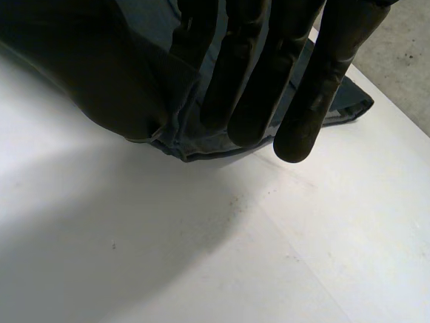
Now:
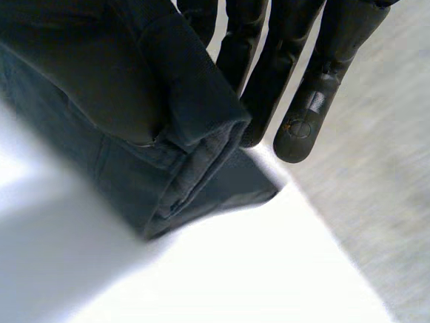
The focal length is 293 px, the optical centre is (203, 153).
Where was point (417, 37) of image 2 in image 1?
out of view
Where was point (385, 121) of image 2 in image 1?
out of view
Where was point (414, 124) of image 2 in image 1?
out of view
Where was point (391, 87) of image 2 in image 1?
out of view
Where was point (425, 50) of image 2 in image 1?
out of view
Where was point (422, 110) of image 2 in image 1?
out of view
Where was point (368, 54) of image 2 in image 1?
out of view
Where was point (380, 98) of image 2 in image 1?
out of view
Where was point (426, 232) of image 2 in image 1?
out of view
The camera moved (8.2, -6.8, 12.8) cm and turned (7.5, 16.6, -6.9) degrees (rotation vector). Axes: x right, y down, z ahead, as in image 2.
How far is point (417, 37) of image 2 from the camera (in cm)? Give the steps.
Match in image 1: out of view, so can't triangulate
Depth ≈ 43.6 cm
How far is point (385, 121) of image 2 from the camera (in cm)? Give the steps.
Match in image 1: out of view, so can't triangulate
Depth ≈ 46.5 cm
